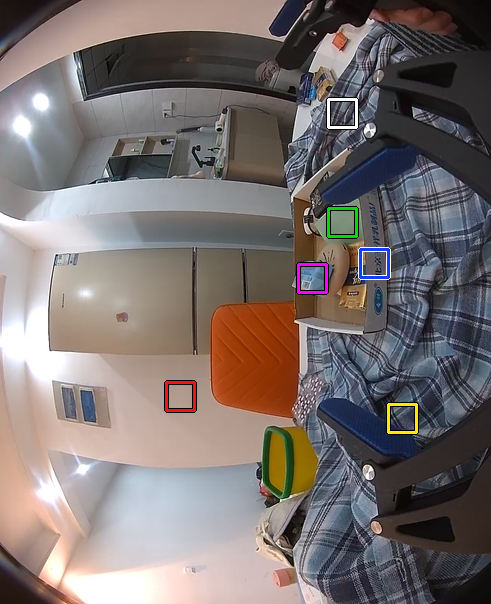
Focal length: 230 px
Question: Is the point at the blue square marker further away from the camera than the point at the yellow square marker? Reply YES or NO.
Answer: YES

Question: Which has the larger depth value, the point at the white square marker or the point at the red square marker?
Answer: point at the red square marker

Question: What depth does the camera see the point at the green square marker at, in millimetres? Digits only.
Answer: 292

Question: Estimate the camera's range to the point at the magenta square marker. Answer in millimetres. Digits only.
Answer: 286

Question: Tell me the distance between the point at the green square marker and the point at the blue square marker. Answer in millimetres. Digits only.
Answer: 88

